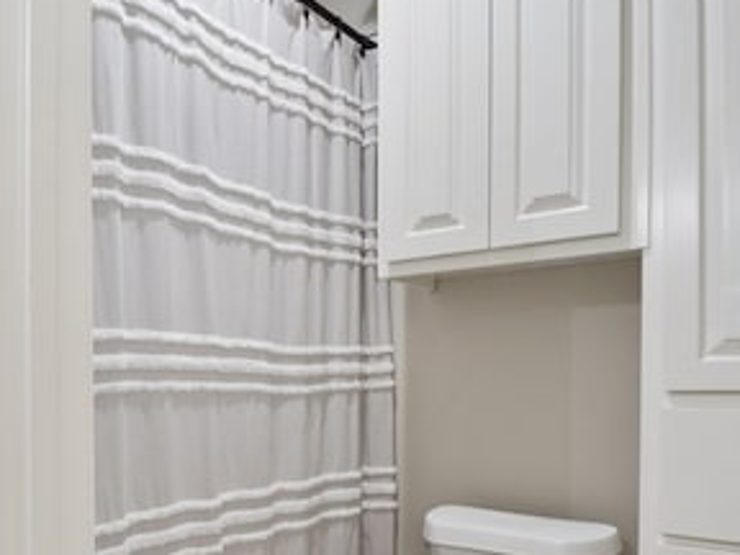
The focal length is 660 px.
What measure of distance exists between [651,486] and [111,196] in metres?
1.16

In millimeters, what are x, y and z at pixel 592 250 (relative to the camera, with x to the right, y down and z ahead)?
(419, -36, 1444)

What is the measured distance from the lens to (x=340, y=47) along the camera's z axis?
2.11 metres

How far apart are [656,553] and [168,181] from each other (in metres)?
1.20

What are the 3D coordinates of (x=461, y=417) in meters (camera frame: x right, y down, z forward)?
(0.24, 0.41, 1.91)

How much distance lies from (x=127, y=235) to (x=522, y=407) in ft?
3.66

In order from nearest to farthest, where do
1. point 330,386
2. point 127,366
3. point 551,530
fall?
point 127,366 < point 551,530 < point 330,386

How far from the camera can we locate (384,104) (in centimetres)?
173

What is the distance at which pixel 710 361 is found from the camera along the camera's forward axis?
1.24 metres

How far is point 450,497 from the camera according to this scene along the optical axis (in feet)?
6.16

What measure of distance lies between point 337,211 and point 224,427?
30.0 inches

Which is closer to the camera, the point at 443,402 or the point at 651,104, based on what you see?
the point at 651,104

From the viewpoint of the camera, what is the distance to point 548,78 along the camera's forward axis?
153 cm

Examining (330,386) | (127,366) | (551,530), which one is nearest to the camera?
(127,366)

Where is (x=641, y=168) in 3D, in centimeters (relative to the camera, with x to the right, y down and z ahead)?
(48, -18, 140)

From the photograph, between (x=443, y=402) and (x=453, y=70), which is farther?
(x=443, y=402)

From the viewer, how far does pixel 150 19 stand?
4.78ft

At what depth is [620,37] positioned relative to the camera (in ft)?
4.83

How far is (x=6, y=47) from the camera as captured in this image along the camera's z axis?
0.52 meters

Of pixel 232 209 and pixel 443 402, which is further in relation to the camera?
pixel 443 402

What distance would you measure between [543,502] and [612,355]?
0.41 metres

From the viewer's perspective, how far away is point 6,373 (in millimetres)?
476

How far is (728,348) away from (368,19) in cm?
151
